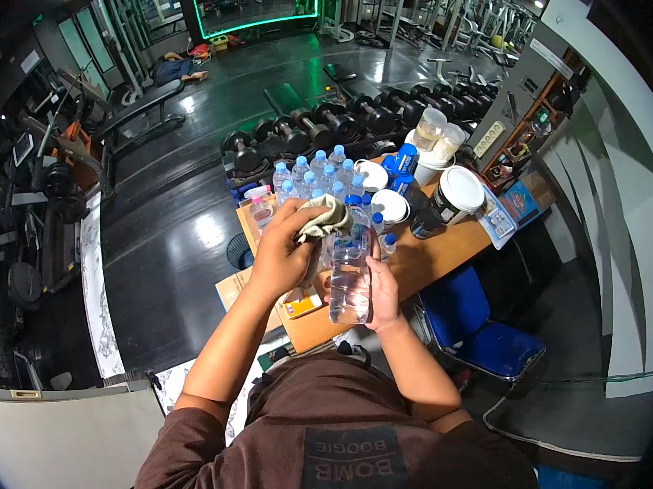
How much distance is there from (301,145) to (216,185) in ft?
3.987

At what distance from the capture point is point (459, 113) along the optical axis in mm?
1149

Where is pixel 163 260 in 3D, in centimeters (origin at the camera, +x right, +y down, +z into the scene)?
(-122.4, 10.9, 159.6)

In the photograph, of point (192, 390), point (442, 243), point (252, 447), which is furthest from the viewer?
point (442, 243)

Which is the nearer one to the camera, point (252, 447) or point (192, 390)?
point (252, 447)

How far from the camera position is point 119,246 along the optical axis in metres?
1.609

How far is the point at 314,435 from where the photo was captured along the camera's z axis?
0.237 meters

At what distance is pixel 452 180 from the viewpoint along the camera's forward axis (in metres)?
0.842

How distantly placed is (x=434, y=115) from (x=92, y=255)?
107.47 inches

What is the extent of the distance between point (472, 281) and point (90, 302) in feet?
9.541

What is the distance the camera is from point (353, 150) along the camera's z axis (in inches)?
75.54

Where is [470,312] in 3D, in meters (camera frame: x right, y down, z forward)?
(0.816, 0.369, 1.208)

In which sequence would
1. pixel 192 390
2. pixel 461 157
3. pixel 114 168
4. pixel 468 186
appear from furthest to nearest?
pixel 114 168, pixel 461 157, pixel 468 186, pixel 192 390

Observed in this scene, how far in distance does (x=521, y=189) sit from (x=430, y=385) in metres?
1.529

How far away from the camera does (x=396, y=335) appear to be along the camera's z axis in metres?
0.393

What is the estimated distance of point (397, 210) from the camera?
2.810 feet

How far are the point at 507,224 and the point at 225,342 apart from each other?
1164 mm

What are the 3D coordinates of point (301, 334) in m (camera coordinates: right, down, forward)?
(-0.082, 0.298, 0.794)

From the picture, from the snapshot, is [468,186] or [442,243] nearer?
[468,186]

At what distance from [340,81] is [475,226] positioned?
1.730 m

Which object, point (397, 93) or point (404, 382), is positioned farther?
point (397, 93)

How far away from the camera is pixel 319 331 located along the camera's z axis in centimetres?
80.2

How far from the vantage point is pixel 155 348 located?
1353 millimetres
